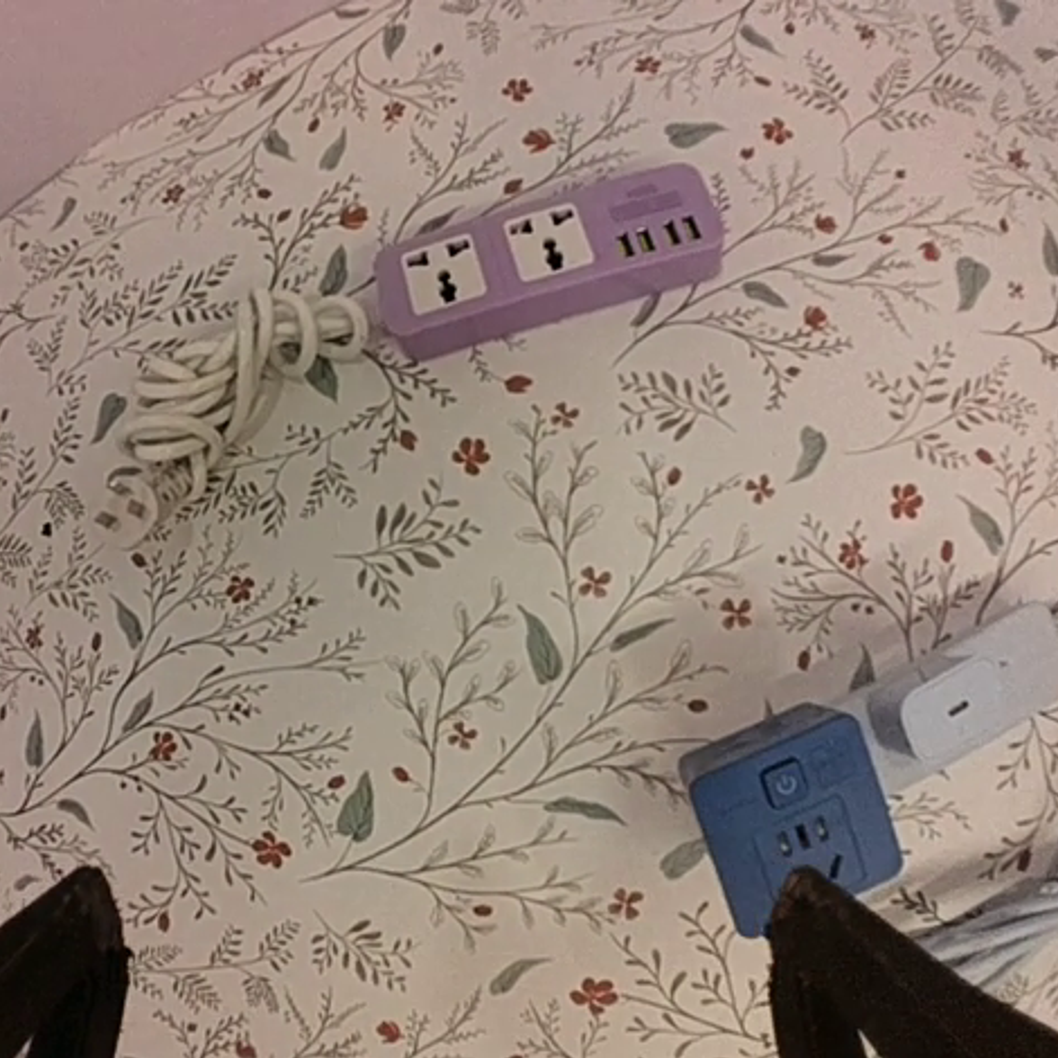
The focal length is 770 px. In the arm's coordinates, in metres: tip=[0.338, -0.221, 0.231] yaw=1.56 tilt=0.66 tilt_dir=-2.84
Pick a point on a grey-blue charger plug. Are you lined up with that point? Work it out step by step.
Grey-blue charger plug: pixel (786, 793)
Going straight down, the gripper lands at: (570, 753)
Error right in the image ≈ 0.074 m
Error up in the image ≈ -0.005 m
Image right, in the arm's axes = (cos(yaw), sin(yaw)) = (cos(1.56), sin(1.56)) = (0.011, 1.000)
Image up, in the arm's axes = (-sin(yaw), cos(yaw)) = (-1.000, 0.011)
Move = error right · image right + error up · image up = 0.074 · (0.011, 1.000) + (-0.005) · (-1.000, 0.011) = (0.006, 0.074) m
Goal = tip + move = (0.338, -0.221) + (0.006, 0.074) = (0.344, -0.147) m
Distance to move = √(0.006² + 0.074²) = 0.074 m
Lined up (within 0.02 m)? 0.074 ≥ 0.02, so no
